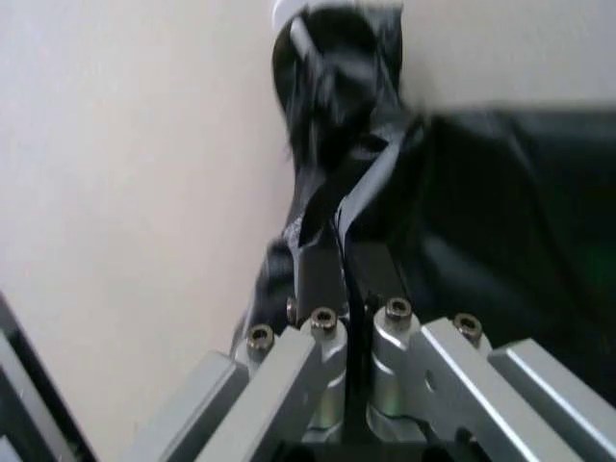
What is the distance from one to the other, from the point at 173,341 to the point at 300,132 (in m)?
0.293

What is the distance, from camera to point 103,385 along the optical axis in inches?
18.57

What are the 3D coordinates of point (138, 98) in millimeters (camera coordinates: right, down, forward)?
(-154, -93, 289)

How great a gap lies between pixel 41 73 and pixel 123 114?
0.115m

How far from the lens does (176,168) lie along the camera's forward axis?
0.295 m

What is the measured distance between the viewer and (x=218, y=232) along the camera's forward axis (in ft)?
0.969

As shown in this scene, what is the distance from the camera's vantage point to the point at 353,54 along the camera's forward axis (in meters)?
0.156

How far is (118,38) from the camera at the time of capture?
0.913 feet

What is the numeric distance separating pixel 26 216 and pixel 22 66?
0.162 metres

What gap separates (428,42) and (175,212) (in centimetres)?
24.8

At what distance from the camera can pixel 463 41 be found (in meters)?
0.181

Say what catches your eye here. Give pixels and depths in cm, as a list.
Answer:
- garbage bag [356, 192]: 13.7 cm

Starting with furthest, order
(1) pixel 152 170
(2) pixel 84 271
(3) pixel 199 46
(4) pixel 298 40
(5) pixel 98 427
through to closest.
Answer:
1. (5) pixel 98 427
2. (2) pixel 84 271
3. (1) pixel 152 170
4. (3) pixel 199 46
5. (4) pixel 298 40

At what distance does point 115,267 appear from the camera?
37.6 cm

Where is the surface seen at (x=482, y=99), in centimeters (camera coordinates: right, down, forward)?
(10.7, -5.9, 18.4)

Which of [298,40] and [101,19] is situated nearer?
[298,40]

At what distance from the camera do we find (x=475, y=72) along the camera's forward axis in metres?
0.182
